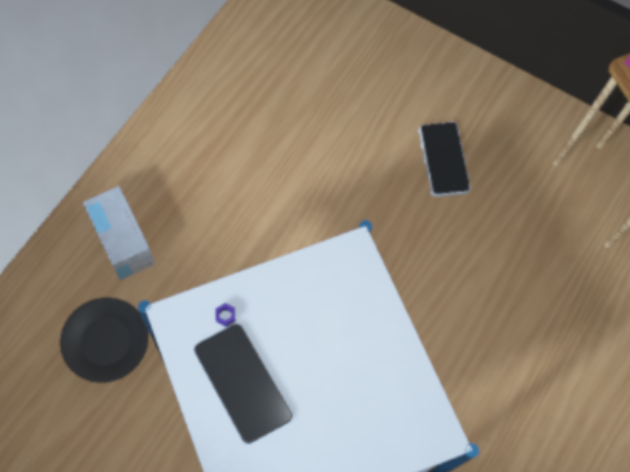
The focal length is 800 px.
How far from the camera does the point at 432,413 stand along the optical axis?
0.993 meters

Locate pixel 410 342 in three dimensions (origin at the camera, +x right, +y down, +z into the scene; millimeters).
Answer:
(122, 137, 1029)

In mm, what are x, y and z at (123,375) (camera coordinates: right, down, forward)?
(-306, 222, 1244)

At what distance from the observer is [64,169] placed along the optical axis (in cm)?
224.4

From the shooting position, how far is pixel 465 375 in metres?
1.292

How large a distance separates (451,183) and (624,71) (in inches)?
12.76

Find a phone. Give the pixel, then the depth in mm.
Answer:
[445,158], 1441 mm

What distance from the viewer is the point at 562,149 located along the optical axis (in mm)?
1416

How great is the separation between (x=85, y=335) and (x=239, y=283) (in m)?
0.372

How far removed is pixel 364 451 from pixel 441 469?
188 mm

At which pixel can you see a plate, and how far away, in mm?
(104, 339), 1276 mm

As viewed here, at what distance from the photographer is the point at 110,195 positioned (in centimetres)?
130.8

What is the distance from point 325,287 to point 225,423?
0.222m

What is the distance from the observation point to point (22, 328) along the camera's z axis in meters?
1.280

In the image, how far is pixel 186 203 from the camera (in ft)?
4.556

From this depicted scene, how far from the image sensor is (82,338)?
127.5 centimetres
